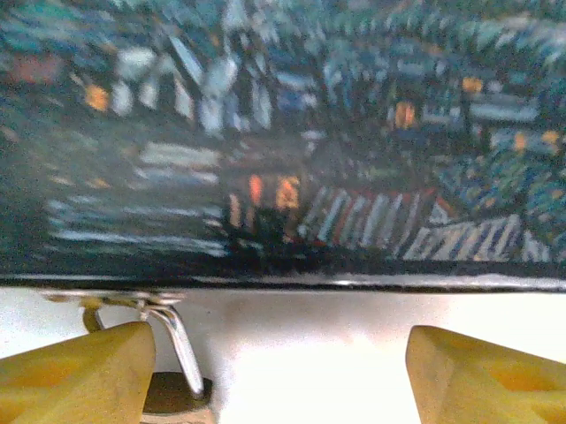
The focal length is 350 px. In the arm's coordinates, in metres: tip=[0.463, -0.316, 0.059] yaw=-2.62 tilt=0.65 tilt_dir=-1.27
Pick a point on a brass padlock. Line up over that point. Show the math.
Brass padlock: at (177, 395)
Where the gripper would land: (263, 322)
Gap right in the image ≈ -0.030 m
Gap up in the image ≈ -0.023 m
Image right, in the arm's axes = (cos(yaw), sin(yaw)) = (cos(-2.62), sin(-2.62)) = (-0.867, -0.498)
Image up, in the arm's axes = (-sin(yaw), cos(yaw)) = (0.498, -0.867)
Move = gap right × image right + gap up × image up = -0.030 × (-0.867, -0.498) + (-0.023) × (0.498, -0.867) = (0.015, 0.035) m
Goal = tip + move = (0.463, -0.316) + (0.015, 0.035) = (0.478, -0.281) m
Length of the move = √(0.015² + 0.035²) = 0.038 m
Lined up before the move (within 0.02 m)? 0.038 ≥ 0.02, so no
